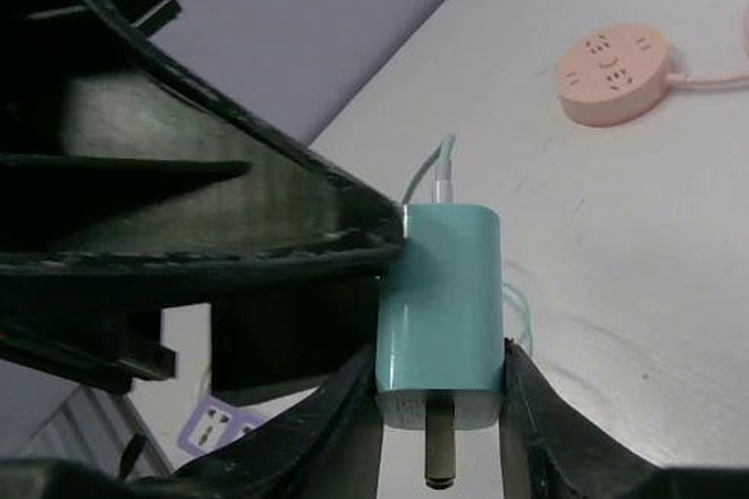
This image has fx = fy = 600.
If you moved straight from the lens to each object at the same pace, which trip, to the plug or the round pink socket hub, would be slower?
A) the plug B) the round pink socket hub
B

If the plug and the round pink socket hub were swept leftward together in the camera's view, which of the plug or the round pink socket hub would be at the back, liable to be bumped from behind?
A) the plug B) the round pink socket hub
B

Turned a quarter turn clockwise, would the round pink socket hub sit above the plug in the picture?
A) no B) yes
A

Once the picture is rotated 180 degrees, which would have the larger top-origin y pixel value, the round pink socket hub or the plug?
A) the plug B) the round pink socket hub
B

